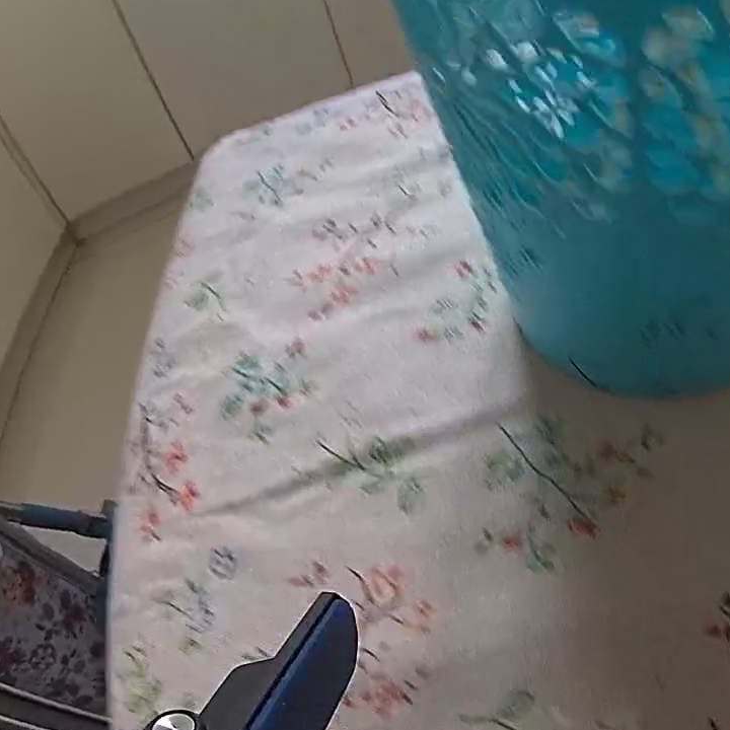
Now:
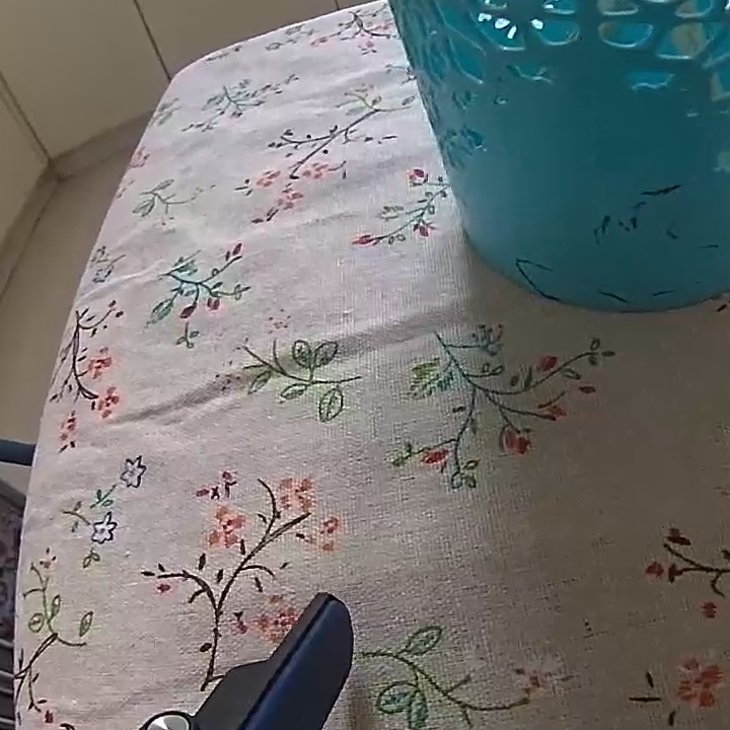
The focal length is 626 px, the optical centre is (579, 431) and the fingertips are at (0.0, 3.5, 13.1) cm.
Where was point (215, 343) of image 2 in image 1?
[289, 438]
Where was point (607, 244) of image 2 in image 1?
[654, 343]
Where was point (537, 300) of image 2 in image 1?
[590, 391]
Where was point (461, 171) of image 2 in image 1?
[516, 280]
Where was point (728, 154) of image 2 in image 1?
out of view
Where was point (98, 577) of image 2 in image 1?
[198, 662]
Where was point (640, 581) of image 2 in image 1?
[701, 641]
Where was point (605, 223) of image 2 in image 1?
[651, 325]
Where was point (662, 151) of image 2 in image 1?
[704, 269]
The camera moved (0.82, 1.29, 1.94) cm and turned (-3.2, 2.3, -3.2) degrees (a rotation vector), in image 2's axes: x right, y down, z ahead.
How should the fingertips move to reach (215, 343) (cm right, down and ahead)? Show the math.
In image 1: (289, 438)
Lens distortion: too large to triangulate
Depth ≈ 16.2 cm
Right of the camera ≈ -10.8 cm
Down from the camera ≈ -2.6 cm
Offset = (right, down, depth) − fingertips = (-10.8, -2.6, 16.2) − (0.0, 3.5, 13.1) = (-10.8, -6.1, 3.1) cm
Between the fingers? no
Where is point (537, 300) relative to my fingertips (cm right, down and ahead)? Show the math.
In image 1: (590, 391)
Lens distortion: small
Without the rotation = (590, 391) rotated by (3.2, -2.3, 3.2) degrees = (568, 356)
Disparity in y = 356 − 300 = 56 px
Pixels from centre = 356 − 431 = -75 px
Depth = (focal length × move down − pixels from centre × move ahead) ÷ disparity = (626 × 1.29 − (-75) × 1.94) ÷ 56 = (807.54 − (-145.5)) ÷ 56 = 953.04 ÷ 56 = 17.0 cm
Right of the camera = (x − centre x) × depth ÷ focal length = (537 − 579) × 17.0 ÷ 626 = -1.1 cm
Down from the camera = (y − centre y) × depth ÷ focal length = (300 − 431) × 17.0 ÷ 626 = -3.6 cm
Offset = (right, down, depth) − fingertips = (-1.1, -3.6, 17.0) − (0.0, 3.5, 13.1) = (-1.1, -7.1, 3.9) cm
Between the fingers? no
